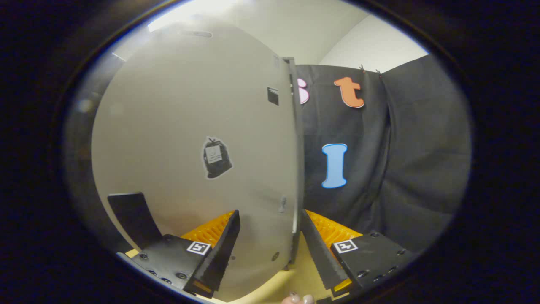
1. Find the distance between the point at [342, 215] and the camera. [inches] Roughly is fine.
roughly 31 inches
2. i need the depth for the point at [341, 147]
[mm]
roughly 733 millimetres
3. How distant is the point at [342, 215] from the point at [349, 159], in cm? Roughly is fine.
roughly 44 centimetres
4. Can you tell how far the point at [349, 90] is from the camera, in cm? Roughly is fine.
roughly 67 centimetres
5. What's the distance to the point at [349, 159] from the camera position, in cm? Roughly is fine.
roughly 73 centimetres
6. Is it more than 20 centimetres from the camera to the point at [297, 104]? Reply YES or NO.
YES
